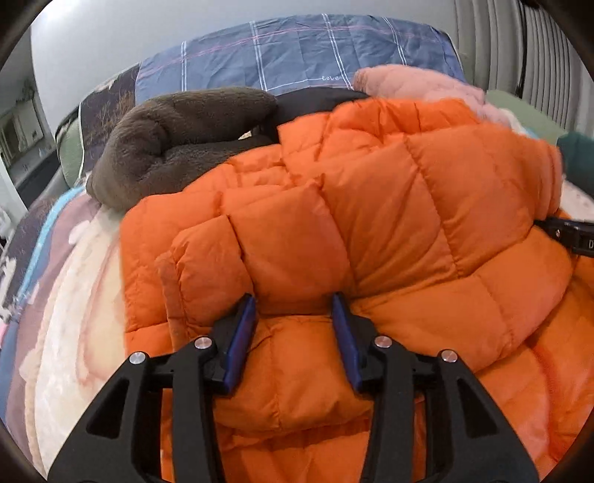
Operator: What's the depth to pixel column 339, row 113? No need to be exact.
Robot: About 187 millimeters.
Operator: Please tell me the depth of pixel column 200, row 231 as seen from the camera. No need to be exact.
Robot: About 102 millimeters.
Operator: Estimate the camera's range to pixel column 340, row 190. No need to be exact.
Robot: About 111 millimeters.
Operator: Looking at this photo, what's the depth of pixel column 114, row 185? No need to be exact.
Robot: About 201 millimeters.
